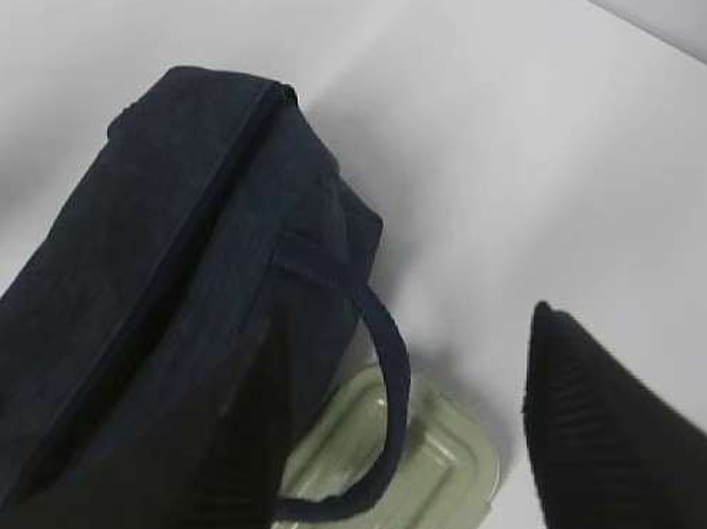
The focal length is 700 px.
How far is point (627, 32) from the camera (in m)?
0.516
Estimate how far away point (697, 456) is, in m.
0.077
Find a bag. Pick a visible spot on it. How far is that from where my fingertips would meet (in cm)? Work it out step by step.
Where the fingertips would meet: pixel (407, 362), depth ≈ 12.1 cm
Bag: pixel (212, 219), depth ≈ 31.8 cm
Ahead = object depth − fingertip depth = 31.8 − 12.1 = 19.7 cm
Right of the fingertips ≈ -9.0 cm
Down from the fingertips ≈ -2.3 cm
Total distance = √(ahead² + right² + down²) = √(19.7² + (-9.0)² + (-2.3)²) = 21.8 cm
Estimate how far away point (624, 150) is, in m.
0.490
